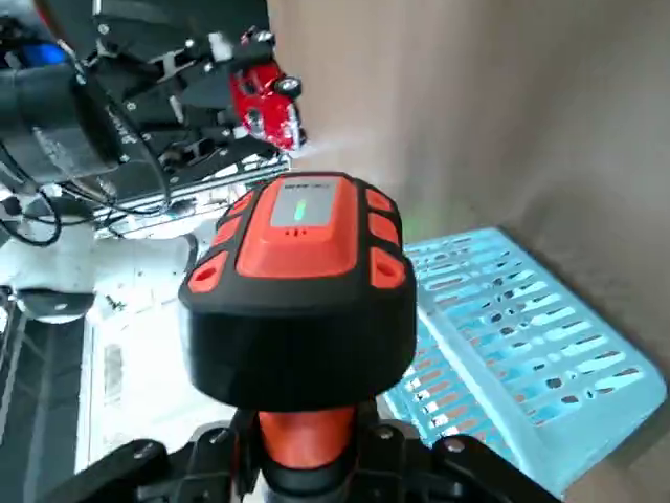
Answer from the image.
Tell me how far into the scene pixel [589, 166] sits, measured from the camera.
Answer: 35.5 cm.
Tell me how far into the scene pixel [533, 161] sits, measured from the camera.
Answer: 40.9 cm.
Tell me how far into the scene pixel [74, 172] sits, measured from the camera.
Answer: 29.0 cm.
